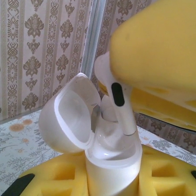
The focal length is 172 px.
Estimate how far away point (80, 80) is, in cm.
8.6
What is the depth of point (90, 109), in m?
0.080
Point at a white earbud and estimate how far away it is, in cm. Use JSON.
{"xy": [116, 95], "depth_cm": 5.3}
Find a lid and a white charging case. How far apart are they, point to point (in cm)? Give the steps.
Lid: at (68, 118), depth: about 5.9 cm
White charging case: at (112, 161), depth: about 5.7 cm
Difference in the image plane: about 2.0 cm
Depth difference = 5.9 - 5.7 = 0.2 cm
Total distance = sqrt(difference in the image plane^2 + depth difference^2) = sqrt(2.0^2 + 0.2^2) = 2.0 cm
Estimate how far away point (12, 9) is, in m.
0.465
